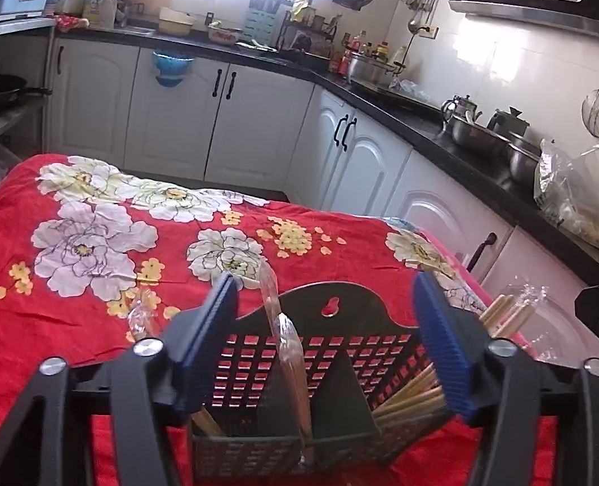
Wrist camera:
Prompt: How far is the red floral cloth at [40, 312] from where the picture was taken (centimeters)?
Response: 27.2 centimetres

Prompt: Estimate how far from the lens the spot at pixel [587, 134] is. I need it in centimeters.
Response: 78.9 centimetres

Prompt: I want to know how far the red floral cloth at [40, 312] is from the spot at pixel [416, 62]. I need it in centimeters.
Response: 194.0 centimetres

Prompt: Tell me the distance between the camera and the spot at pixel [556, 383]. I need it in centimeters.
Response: 6.4 centimetres

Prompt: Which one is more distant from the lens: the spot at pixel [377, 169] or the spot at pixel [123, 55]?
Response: the spot at pixel [123, 55]

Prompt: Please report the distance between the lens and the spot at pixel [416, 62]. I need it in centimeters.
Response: 163.1 centimetres

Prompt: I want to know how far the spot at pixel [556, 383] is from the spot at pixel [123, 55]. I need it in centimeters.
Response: 159.6 centimetres

